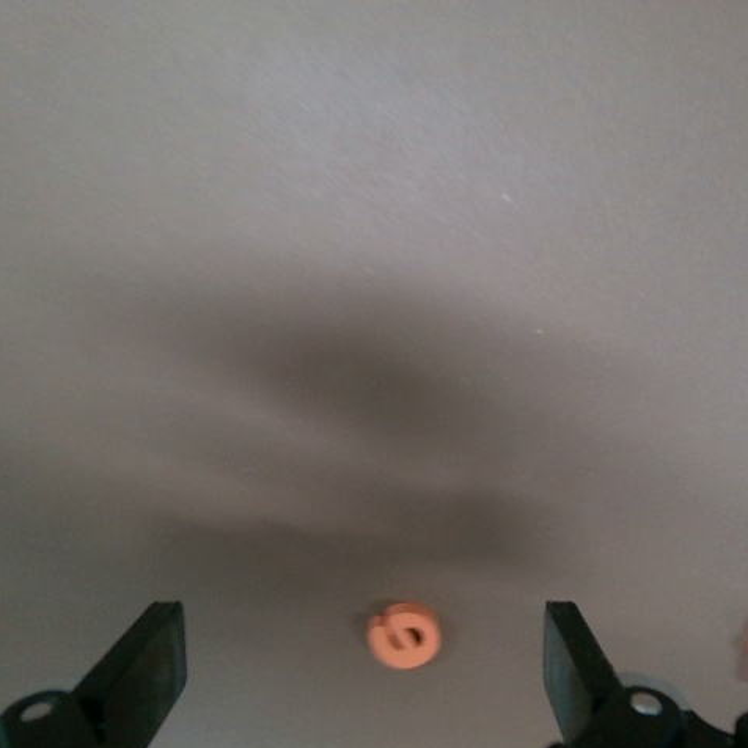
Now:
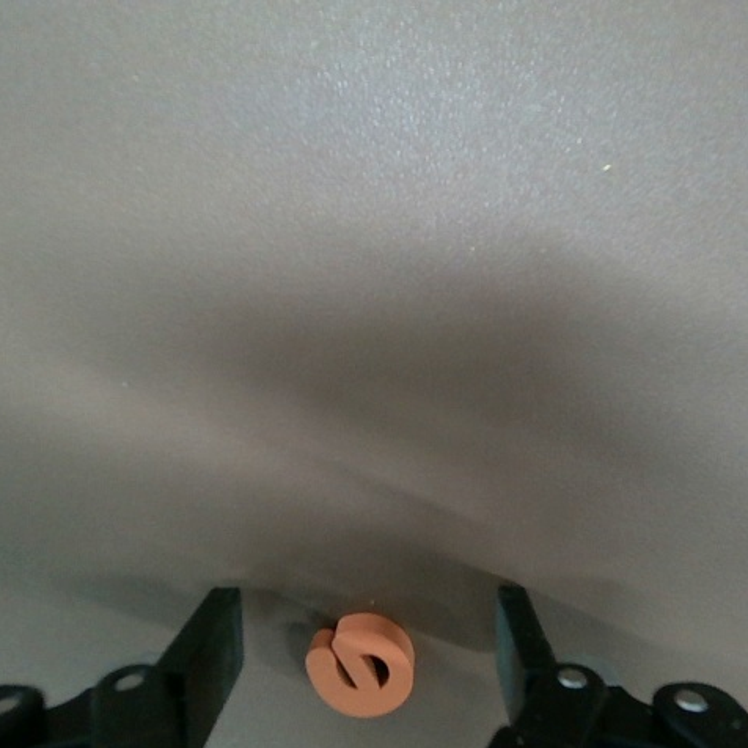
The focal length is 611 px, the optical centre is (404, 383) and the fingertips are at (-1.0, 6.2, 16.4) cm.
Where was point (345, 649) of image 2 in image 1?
[394, 626]
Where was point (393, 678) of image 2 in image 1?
[426, 641]
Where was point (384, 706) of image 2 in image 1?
[420, 659]
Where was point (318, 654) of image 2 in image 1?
[376, 629]
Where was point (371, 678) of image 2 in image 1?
[411, 642]
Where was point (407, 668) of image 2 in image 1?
[435, 635]
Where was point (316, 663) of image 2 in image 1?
[374, 636]
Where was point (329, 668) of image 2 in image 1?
[382, 638]
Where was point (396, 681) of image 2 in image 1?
[428, 643]
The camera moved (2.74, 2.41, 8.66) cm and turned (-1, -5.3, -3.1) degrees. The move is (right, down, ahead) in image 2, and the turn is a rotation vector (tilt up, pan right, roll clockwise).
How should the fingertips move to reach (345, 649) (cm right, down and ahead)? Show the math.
In image 1: (394, 626)
Lens distortion: small
With the camera's turn undone = (394, 626) rotated by (1, 5.3, 3.1) degrees = (438, 615)
Disparity in x = 438 - 345 = 93 px
Pixels from centre = 438 - 404 = 34 px
Depth = (focal length × move right - pixels from centre × move ahead) / disparity = (611 × 2.74 - 34 × 8.66) / 93 = (1674.14 - 294.44) / 93 = 1379.7 / 93 = 14.8 cm
Right of the camera = (x - centre x) × depth / focal length = (345 - 404) × 14.8 / 611 = -1.4 cm
Down from the camera = (y - centre y) × depth / focal length = (649 - 383) × 14.8 / 611 = 6.4 cm
From the fingertips = (right, down, depth) - fingertips = (-1.4, 6.4, 14.8) - (-1.0, 6.2, 16.4) = (-0.4, 0.2, -1.6) cm
Between the fingers? yes
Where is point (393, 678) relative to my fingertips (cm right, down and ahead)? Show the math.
In image 1: (426, 641)
Lens distortion: small
With the camera's turn undone = (426, 641) rotated by (1, 5.3, 3.1) degrees = (469, 633)
Disparity in x = 469 - 393 = 76 px
Pixels from centre = 469 - 404 = 65 px
Depth = (focal length × move right - pixels from centre × move ahead) / disparity = (611 × 2.74 - 65 × 8.66) / 76 = (1674.14 - 562.9) / 76 = 1111.24 / 76 = 14.6 cm
Right of the camera = (x - centre x) × depth / focal length = (393 - 404) × 14.6 / 611 = -0.3 cm
Down from the camera = (y - centre y) × depth / focal length = (678 - 383) × 14.6 / 611 = 7.0 cm
From the fingertips = (right, down, depth) - fingertips = (-0.3, 7.0, 14.6) - (-1.0, 6.2, 16.4) = (0.7, 0.8, -1.8) cm
Between the fingers? yes
